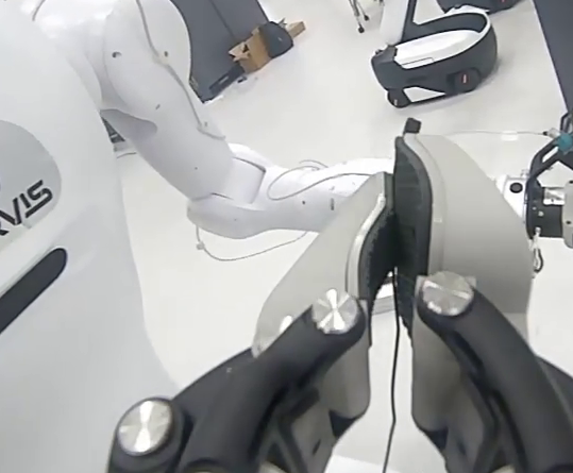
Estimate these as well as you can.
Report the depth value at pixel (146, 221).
Somewhere near 127.3 in.
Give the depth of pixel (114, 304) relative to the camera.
I'd estimate 16.2 in.
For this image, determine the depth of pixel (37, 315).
It's 13.4 in away.
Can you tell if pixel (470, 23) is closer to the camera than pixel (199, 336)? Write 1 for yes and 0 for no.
0
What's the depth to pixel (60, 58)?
The camera is 14.5 in from pixel (60, 58).
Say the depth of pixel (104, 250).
Close to 15.3 in.
